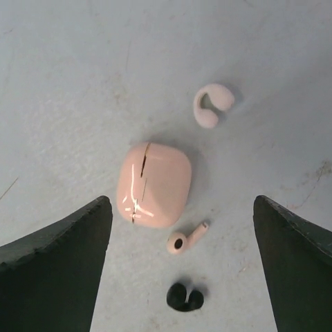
Which way to the closed pink charging case located at <153, 184> from the tool tip, left or right? Answer in a sentence.
=> For alignment with the closed pink charging case located at <153, 184>, the direction of travel is left.
Which way to the white C-shaped earbud located at <225, 96> from the tool tip, left or right? Answer in a sentence.
=> For alignment with the white C-shaped earbud located at <225, 96>, the direction of travel is right.
How far are the gripper fingertips from the pink stemmed earbud located at <188, 239>, in inches? Answer in a sentence.
=> The distance separating the pink stemmed earbud located at <188, 239> from the fingertips is 2.6 inches.
State the distance between the gripper fingertips and the black earbud located at <184, 298>. I need it in inches. Answer in a sentence.
=> The gap from the gripper tips to the black earbud located at <184, 298> is around 3.8 inches.
How much more must the gripper move forward for its fingers to be level with the white C-shaped earbud located at <225, 96>, in inches? Answer in a sentence.
=> Moving straight along its axis, the tool tip reaches the level of the white C-shaped earbud located at <225, 96> after 2.6 inches.
